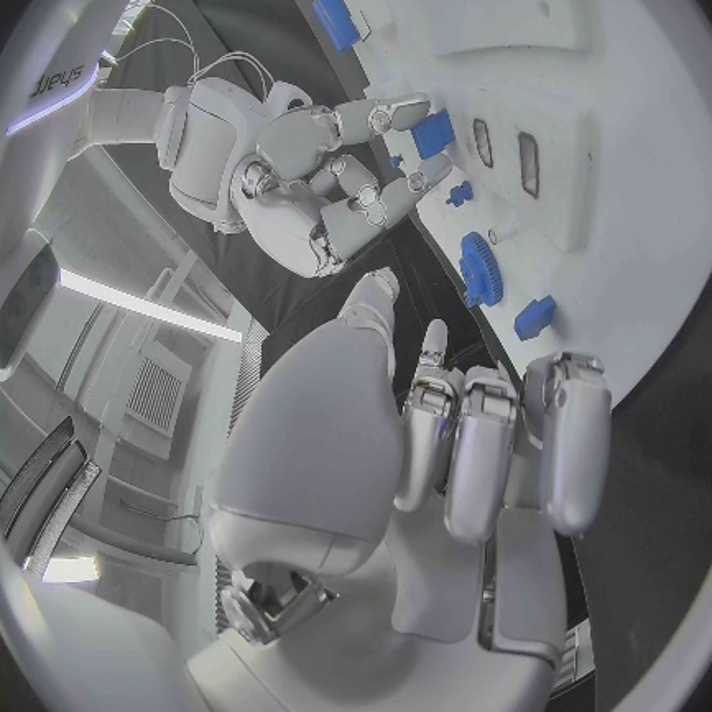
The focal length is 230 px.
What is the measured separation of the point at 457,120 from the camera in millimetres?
95

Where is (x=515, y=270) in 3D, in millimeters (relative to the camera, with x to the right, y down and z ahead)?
(113, -48, 128)

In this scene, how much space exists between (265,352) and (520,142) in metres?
1.785

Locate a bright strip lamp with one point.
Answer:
(153, 308)

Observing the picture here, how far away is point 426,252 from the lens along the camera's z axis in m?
0.957

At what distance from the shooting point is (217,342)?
2.266 m

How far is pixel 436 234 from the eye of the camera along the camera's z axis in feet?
0.974

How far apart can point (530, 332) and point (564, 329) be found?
0.070ft

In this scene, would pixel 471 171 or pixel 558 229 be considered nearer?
pixel 558 229

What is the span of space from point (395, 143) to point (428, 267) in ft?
2.508

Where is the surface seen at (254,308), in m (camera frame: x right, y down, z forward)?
(-0.771, -0.282, 1.564)

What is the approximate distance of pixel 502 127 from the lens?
6.5 cm

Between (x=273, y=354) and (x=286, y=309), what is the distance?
0.280 meters

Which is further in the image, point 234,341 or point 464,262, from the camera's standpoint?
point 234,341

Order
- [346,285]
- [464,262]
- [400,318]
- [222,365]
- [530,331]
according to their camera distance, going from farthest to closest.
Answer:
[222,365] > [346,285] > [400,318] > [464,262] > [530,331]

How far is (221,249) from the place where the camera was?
3.943 feet

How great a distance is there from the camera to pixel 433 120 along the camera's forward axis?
103mm

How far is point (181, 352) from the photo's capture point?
83.74 inches
